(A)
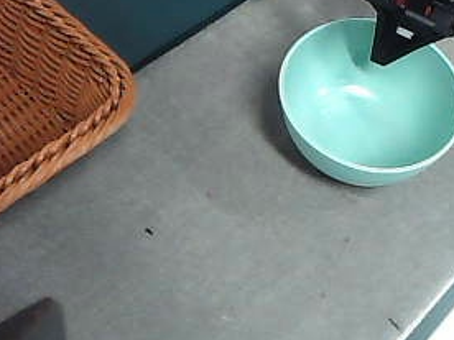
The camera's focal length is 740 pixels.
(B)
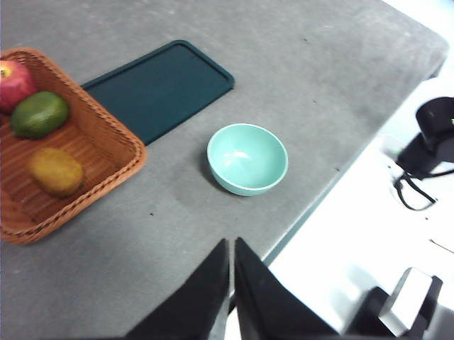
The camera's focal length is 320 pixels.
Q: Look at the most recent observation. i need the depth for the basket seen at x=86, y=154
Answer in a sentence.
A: The z-distance from the camera to the basket seen at x=86, y=154 is 0.475 meters.
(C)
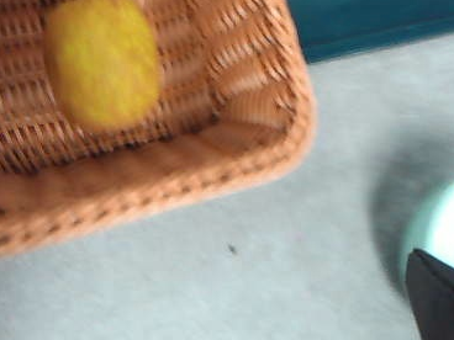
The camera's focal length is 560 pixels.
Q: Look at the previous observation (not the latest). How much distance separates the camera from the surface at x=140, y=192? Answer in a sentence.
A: The surface at x=140, y=192 appears at a camera distance of 0.466 meters.
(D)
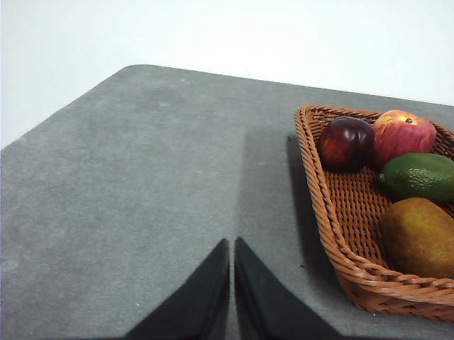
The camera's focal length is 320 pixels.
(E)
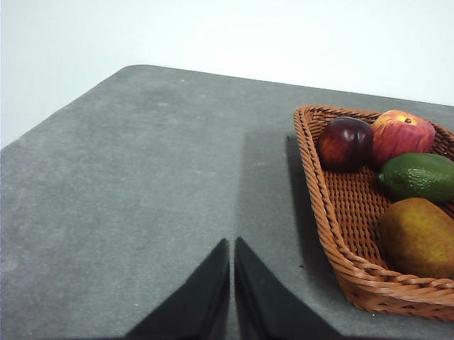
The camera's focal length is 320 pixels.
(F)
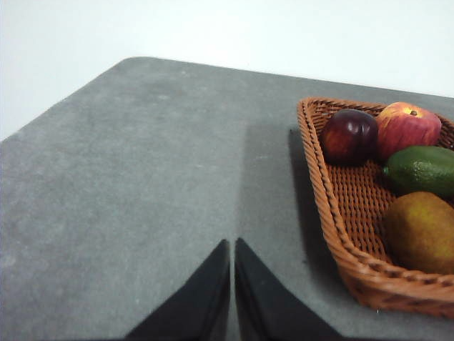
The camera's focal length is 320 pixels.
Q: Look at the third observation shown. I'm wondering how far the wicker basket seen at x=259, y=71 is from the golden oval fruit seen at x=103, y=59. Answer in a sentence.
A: The distance separating the golden oval fruit seen at x=103, y=59 and the wicker basket seen at x=259, y=71 is roughly 0.083 meters.
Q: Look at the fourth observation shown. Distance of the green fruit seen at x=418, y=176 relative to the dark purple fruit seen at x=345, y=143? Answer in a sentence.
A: The straight-line distance between the dark purple fruit seen at x=345, y=143 and the green fruit seen at x=418, y=176 is 0.078 meters.
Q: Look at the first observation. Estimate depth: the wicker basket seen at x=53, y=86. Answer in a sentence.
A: The photo places the wicker basket seen at x=53, y=86 at a depth of 0.483 meters.
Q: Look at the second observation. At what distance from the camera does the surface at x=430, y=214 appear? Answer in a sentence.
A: The distance from the camera to the surface at x=430, y=214 is 0.529 meters.
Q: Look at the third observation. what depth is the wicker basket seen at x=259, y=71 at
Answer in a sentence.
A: Along the camera's viewing axis, the wicker basket seen at x=259, y=71 is 0.295 meters out.
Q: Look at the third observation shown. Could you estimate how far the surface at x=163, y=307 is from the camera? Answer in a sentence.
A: The camera depth at the surface at x=163, y=307 is 0.317 meters.
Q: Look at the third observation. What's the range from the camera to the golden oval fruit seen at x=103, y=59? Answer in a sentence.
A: The photo places the golden oval fruit seen at x=103, y=59 at a depth of 0.263 meters.
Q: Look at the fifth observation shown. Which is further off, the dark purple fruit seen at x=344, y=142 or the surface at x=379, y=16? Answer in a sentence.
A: Of the two, the dark purple fruit seen at x=344, y=142 and the surface at x=379, y=16, the farther is the surface at x=379, y=16.
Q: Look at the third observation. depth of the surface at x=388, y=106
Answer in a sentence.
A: Along the camera's viewing axis, the surface at x=388, y=106 is 0.376 meters out.
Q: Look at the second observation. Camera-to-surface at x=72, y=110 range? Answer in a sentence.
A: The range from the camera to the surface at x=72, y=110 is 0.485 meters.
